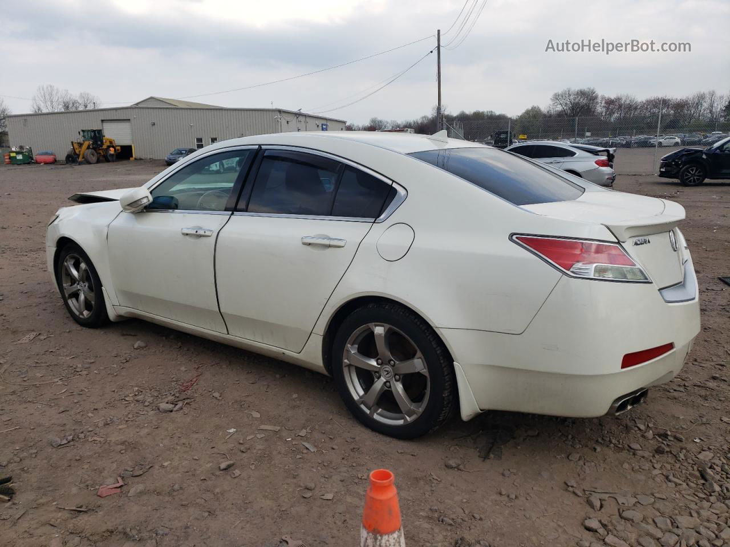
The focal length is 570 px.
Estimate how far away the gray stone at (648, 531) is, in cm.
226.9
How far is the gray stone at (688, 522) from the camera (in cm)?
230.7
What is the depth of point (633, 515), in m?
2.350
